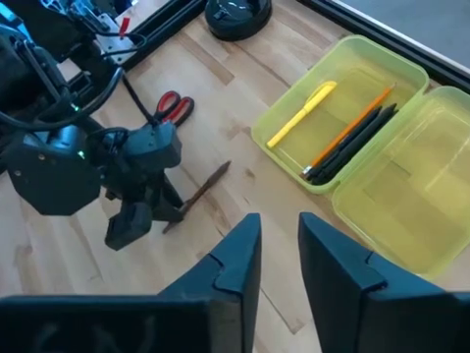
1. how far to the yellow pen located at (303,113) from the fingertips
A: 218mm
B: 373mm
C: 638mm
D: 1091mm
B
